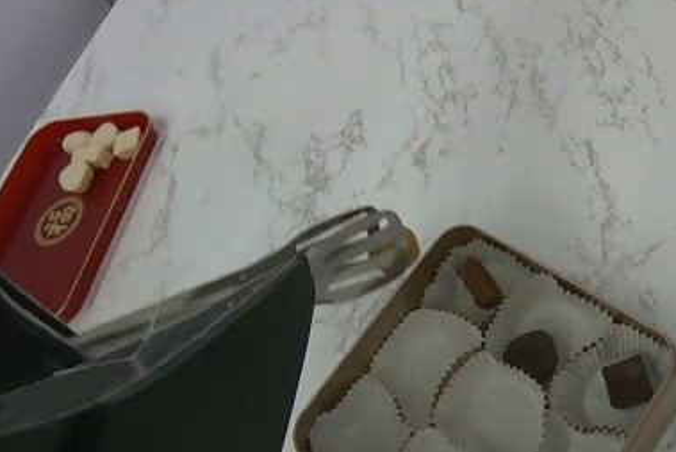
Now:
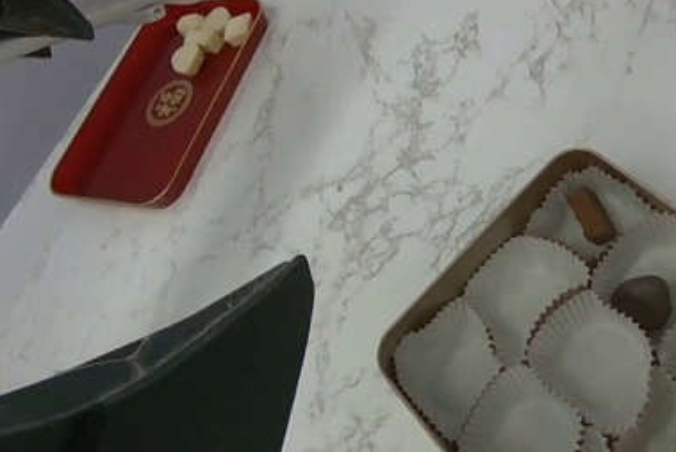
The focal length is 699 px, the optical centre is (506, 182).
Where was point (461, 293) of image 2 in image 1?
[367, 370]
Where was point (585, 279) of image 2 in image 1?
[479, 341]
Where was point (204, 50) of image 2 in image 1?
[93, 166]
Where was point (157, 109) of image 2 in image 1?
[47, 229]
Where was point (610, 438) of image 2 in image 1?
out of view
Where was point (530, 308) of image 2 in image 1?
[432, 374]
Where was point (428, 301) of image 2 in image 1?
[338, 380]
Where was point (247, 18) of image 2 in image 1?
[135, 132]
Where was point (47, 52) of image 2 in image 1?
out of view
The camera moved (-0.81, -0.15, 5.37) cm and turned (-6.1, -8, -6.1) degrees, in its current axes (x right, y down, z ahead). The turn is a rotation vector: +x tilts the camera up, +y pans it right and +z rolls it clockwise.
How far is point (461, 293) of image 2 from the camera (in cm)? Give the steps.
Match in image 1: (367, 370)
Lens distortion: small
With the camera's turn undone = (367, 370) rotated by (6.1, 8, 6.1) degrees = (454, 279)
Disparity in y = 279 - 293 = -14 px
Pixels from centre = 279 - 182 = 97 px
Depth = (focal length * move down - pixels from centre * move ahead) / disparity = (699 * (-0.15) - 97 * 5.37) / (-14) = (-104.85 - 520.89) / (-14) = -625.74 / (-14) = 44.7 cm
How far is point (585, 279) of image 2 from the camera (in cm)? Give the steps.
Match in image 1: (479, 341)
Lens distortion: small
With the camera's turn undone = (479, 341) rotated by (6.1, 8, 6.1) degrees = (564, 266)
Disparity in x = 564 - 585 = -21 px
Pixels from centre = 564 - 506 = 58 px
Depth = (focal length * move right - pixels from centre * move ahead) / disparity = (699 * (-0.81) - 58 * 5.37) / (-21) = (-566.19 - 311.46) / (-21) = -877.65 / (-21) = 41.8 cm
